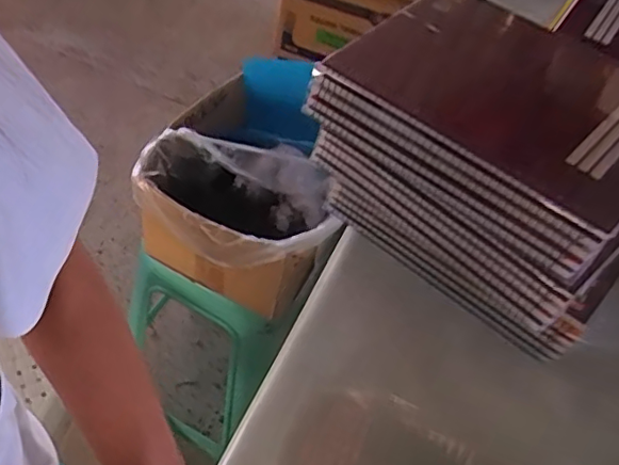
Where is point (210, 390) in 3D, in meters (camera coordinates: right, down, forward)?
(-0.220, 0.352, 1.302)

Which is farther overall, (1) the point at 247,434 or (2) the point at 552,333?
(2) the point at 552,333

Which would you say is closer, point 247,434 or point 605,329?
point 247,434

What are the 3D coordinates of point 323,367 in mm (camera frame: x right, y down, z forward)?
(11, 116, 520)

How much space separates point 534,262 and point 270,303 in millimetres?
367

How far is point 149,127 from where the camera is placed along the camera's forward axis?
1834 millimetres

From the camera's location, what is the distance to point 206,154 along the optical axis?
0.76 metres

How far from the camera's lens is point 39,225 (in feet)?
1.04

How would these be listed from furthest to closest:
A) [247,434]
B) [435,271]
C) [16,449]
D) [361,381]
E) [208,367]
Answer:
1. [208,367]
2. [435,271]
3. [361,381]
4. [247,434]
5. [16,449]

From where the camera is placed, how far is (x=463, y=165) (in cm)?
47.4

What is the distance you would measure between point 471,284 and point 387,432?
0.15 meters

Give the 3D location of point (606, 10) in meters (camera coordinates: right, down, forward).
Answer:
(0.314, -0.239, 0.731)

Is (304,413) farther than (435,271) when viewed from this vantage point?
No

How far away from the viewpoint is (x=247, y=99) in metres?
0.86

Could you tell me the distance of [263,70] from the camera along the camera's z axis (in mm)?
838

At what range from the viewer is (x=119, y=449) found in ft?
1.17

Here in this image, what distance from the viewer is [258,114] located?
0.85 metres

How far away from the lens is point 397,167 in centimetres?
52.0

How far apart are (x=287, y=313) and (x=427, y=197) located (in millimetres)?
358

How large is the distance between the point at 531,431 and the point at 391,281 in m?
0.17

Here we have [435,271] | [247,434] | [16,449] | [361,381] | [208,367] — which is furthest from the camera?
[208,367]

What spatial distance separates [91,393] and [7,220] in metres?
0.13

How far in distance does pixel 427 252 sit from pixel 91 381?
322 millimetres
